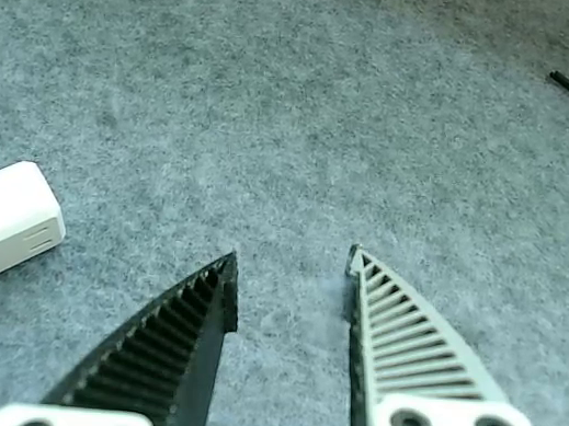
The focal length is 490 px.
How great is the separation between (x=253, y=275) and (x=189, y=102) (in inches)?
3.03

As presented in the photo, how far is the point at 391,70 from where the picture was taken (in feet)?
0.815

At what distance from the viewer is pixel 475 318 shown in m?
0.207

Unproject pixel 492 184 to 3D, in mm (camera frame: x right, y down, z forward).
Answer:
(99, -14, 240)

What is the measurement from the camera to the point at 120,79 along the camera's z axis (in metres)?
0.197

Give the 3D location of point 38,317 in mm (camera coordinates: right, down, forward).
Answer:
(-77, 33, 155)

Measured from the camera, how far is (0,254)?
14.4 cm

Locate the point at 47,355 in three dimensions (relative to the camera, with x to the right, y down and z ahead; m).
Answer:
(-0.073, 0.044, 0.152)

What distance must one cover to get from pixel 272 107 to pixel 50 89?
0.089 m

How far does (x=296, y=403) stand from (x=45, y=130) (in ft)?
0.434

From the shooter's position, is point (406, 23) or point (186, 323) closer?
point (186, 323)

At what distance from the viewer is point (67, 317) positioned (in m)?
0.158

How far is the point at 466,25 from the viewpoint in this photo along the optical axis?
0.281 metres

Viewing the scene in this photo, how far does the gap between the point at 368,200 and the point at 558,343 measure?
10.0cm

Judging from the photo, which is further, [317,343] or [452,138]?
[452,138]

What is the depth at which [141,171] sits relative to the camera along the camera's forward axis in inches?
7.27

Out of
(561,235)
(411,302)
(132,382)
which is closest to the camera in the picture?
(132,382)

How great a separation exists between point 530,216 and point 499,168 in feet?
0.088

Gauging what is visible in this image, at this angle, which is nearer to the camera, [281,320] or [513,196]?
[281,320]

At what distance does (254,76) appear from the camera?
0.219 metres

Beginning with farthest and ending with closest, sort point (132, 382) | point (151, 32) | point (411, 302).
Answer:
1. point (151, 32)
2. point (411, 302)
3. point (132, 382)

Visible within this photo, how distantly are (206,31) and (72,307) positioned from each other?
13.2cm

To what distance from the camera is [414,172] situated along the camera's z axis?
22.7 cm
